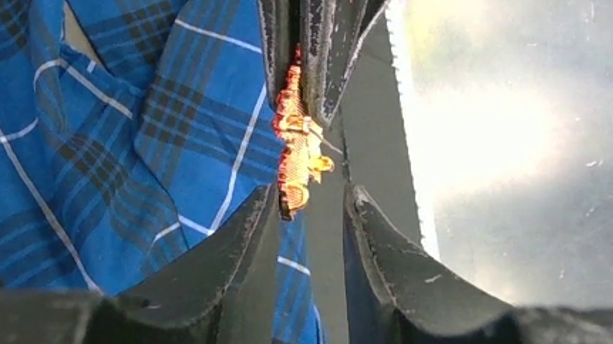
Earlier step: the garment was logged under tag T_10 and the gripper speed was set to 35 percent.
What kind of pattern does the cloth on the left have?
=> A plaid pattern with pale lines.
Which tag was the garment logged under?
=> The garment was logged under tag T_10.
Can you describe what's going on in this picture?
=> Dark pointed tips at the top hold a small, rough-textured orange item, with a pair of black gripper fingers below it. Rumpled blue cloth lies on the left, and a dark grey strip and a shiny pale surface are on the right.
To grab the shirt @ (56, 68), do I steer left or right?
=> left
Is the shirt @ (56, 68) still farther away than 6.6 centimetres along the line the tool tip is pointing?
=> yep
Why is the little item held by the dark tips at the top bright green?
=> It's orange, not green.
